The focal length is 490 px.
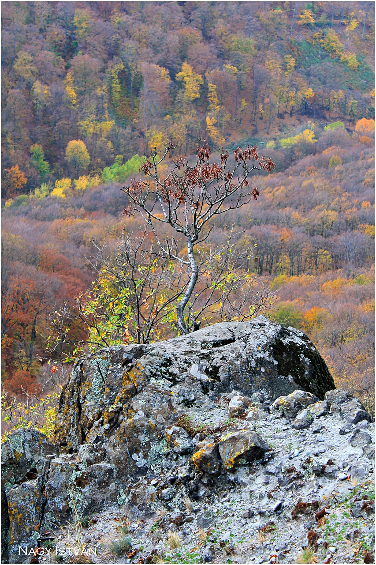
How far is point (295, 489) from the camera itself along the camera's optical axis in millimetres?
3623

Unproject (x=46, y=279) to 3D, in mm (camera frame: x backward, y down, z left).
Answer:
(-57031, -335, 16486)

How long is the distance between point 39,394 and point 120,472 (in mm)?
35234

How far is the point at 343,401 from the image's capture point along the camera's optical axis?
4.33 meters

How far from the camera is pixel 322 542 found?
3.16 meters

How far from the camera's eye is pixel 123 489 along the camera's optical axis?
409cm

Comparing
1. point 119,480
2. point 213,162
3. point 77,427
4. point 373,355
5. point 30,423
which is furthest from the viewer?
point 373,355

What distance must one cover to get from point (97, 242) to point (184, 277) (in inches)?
1983

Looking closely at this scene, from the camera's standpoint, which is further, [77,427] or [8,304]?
[8,304]

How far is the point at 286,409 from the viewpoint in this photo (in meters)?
4.40

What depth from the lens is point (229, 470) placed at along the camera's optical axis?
3.86 metres

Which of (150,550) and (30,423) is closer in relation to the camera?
(150,550)

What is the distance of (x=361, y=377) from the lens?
44.7 metres

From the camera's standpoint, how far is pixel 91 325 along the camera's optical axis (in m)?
9.55

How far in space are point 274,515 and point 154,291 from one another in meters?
5.80

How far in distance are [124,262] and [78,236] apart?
68892mm

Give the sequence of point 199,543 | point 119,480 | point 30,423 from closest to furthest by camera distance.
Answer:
point 199,543, point 119,480, point 30,423

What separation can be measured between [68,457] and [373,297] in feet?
213

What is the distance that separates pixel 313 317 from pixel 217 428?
182 feet

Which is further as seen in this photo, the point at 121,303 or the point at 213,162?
the point at 121,303

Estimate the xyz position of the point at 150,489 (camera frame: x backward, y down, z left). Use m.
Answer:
(-4.00, 1.70, 0.31)

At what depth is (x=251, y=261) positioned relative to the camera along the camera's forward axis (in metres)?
68.8

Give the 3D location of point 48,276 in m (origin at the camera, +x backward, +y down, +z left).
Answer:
(-58.06, -0.76, 16.63)
